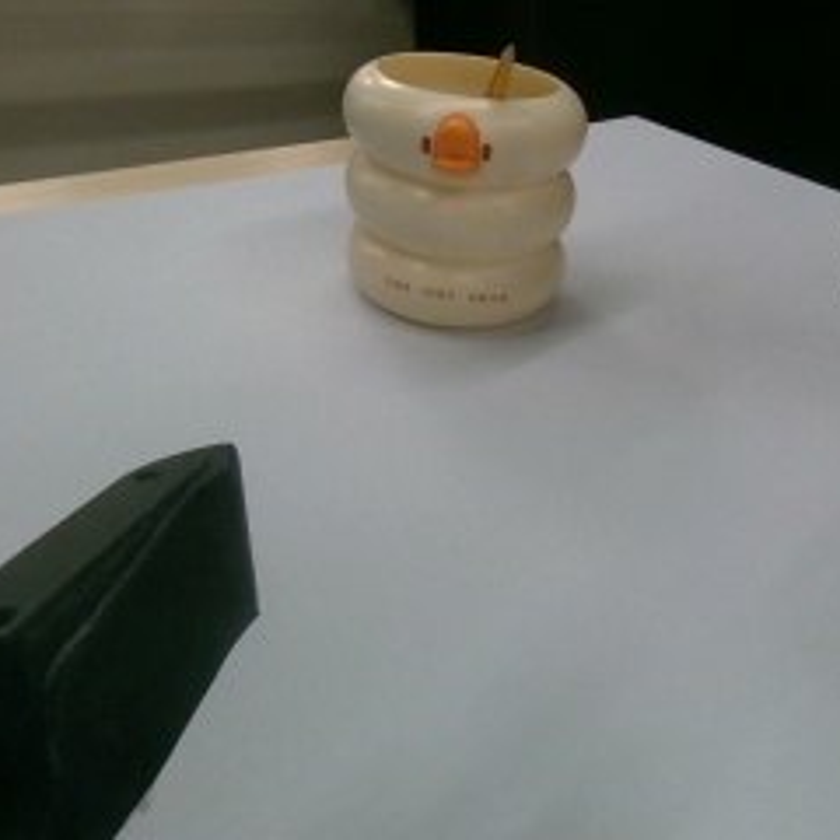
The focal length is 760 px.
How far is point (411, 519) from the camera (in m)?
0.243
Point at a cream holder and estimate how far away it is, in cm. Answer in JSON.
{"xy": [460, 190], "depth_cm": 30.4}
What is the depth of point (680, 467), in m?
0.282
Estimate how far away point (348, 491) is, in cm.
24.9
